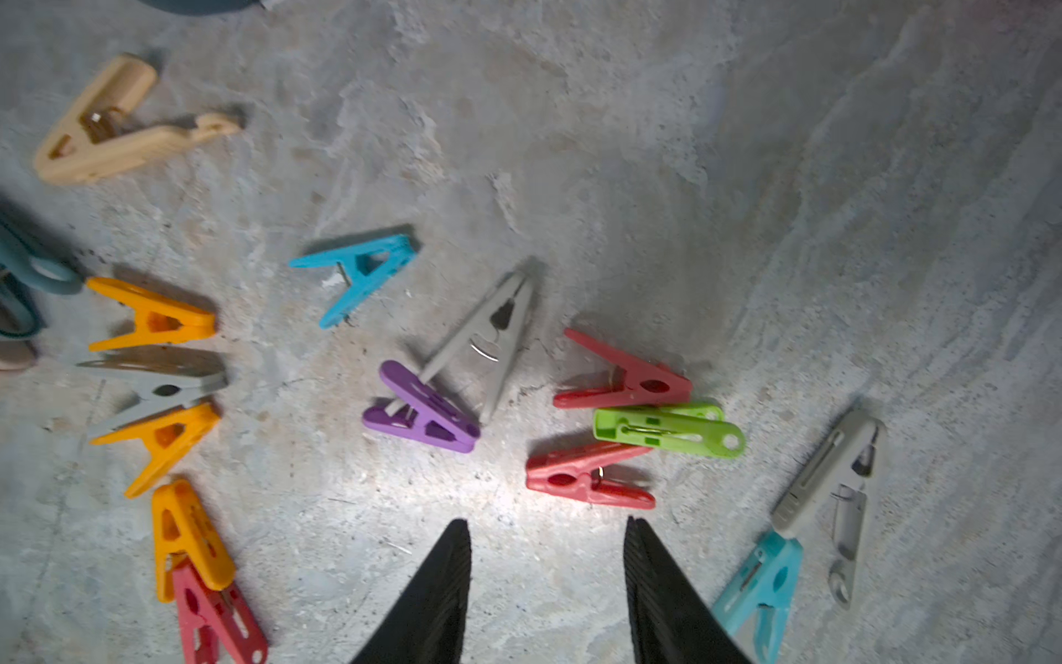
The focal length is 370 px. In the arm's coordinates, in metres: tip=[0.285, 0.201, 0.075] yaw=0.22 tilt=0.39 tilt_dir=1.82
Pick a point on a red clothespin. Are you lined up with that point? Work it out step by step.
Red clothespin: pixel (587, 477)
Going straight down, the gripper lands at: (539, 437)
Offset right in the image ≈ 0.021 m
Offset up in the image ≈ -0.012 m
Image right, in the arm's axes = (cos(yaw), sin(yaw)) = (cos(0.22), sin(0.22)) = (0.976, 0.218)
Image up, in the arm's axes = (-sin(yaw), cos(yaw)) = (-0.218, 0.976)
Move = offset right * image right + offset up * image up = 0.021 * (0.976, 0.218) + (-0.012) * (-0.218, 0.976) = (0.023, -0.007) m
New position = tip + move = (0.285, 0.201) + (0.023, -0.007) = (0.308, 0.194) m
Distance to move = sqrt(0.023^2 + (-0.007)^2) = 0.024 m
Lined up (within 0.02 m)? 0.024 >= 0.02, so no
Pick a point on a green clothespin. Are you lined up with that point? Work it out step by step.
Green clothespin: pixel (667, 430)
Going straight down, the gripper lands at: (539, 437)
Offset right in the image ≈ 0.050 m
Offset up in the image ≈ 0.009 m
Image right, in the arm's axes = (cos(yaw), sin(yaw)) = (cos(0.22), sin(0.22)) = (0.976, 0.218)
Image up, in the arm's axes = (-sin(yaw), cos(yaw)) = (-0.218, 0.976)
Move = offset right * image right + offset up * image up = 0.050 * (0.976, 0.218) + 0.009 * (-0.218, 0.976) = (0.047, 0.020) m
New position = tip + move = (0.285, 0.201) + (0.047, 0.020) = (0.332, 0.221) m
Distance to move = sqrt(0.047^2 + 0.020^2) = 0.051 m
Lined up (within 0.02 m)? 0.051 >= 0.02, so no
